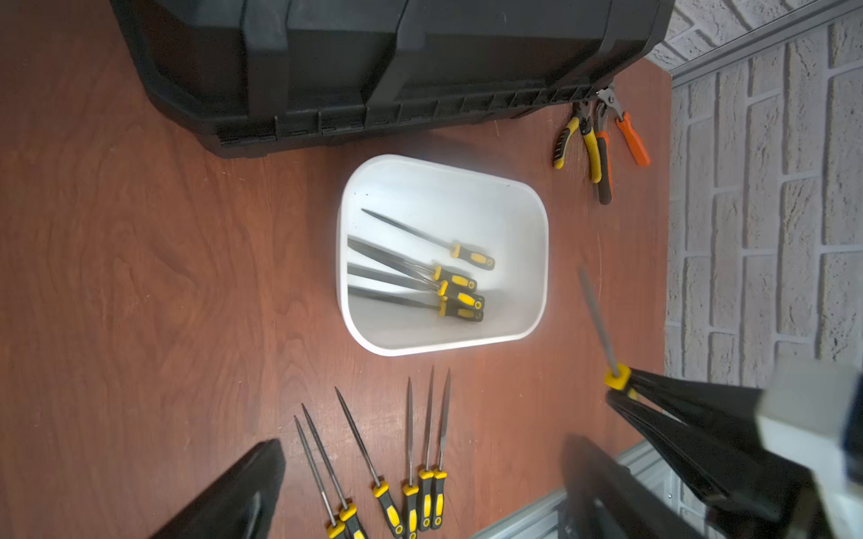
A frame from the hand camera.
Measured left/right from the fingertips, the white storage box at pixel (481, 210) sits 7.1 cm to the right.
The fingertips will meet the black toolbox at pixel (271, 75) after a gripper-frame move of 7.1 cm to the left, 10.3 cm up and 10.3 cm forward.
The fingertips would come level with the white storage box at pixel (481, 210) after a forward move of 31.6 cm.
